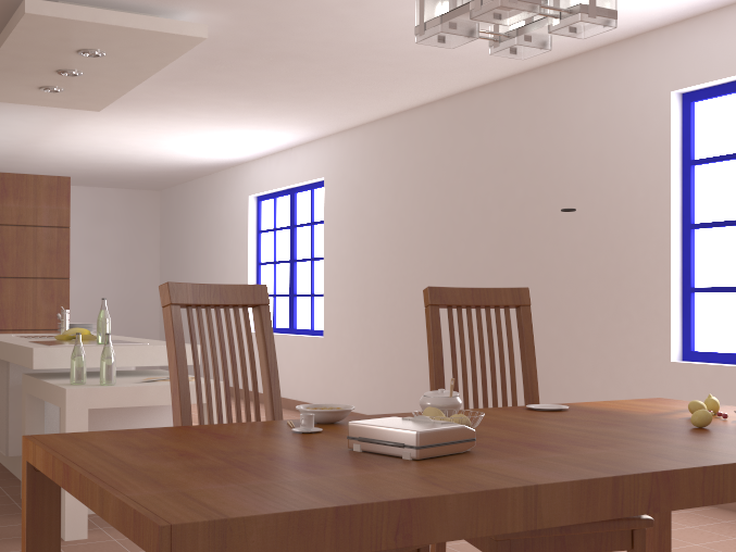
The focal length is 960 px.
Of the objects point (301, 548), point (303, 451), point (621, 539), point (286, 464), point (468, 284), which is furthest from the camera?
point (468, 284)

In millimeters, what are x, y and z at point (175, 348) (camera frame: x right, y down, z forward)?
(-459, 172, 2280)

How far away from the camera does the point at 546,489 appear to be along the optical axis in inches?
57.6

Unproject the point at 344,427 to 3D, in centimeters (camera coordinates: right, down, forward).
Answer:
(-5, 33, 210)

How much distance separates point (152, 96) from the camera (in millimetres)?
6903

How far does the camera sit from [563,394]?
586 centimetres

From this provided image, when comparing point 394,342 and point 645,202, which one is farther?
point 394,342

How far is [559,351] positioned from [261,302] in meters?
3.70

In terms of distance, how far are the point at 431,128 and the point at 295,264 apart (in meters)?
2.68

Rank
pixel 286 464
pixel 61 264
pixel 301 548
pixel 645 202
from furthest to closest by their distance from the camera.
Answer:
pixel 61 264 > pixel 645 202 > pixel 286 464 > pixel 301 548

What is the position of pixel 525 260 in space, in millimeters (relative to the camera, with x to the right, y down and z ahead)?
(1005, -100, 6195)

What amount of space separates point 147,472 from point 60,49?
4085 mm

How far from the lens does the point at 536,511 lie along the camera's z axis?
1454 millimetres

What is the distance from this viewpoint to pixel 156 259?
41.6 feet

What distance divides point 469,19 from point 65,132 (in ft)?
22.9

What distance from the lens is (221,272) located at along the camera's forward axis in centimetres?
1077

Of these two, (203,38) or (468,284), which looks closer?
(203,38)

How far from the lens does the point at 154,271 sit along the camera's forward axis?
1266 cm

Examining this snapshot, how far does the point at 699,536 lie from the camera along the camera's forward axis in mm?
4239

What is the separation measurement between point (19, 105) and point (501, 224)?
3735 millimetres

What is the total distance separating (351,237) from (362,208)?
30 centimetres

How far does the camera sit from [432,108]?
23.5 feet

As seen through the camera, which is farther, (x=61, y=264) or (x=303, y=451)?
(x=61, y=264)
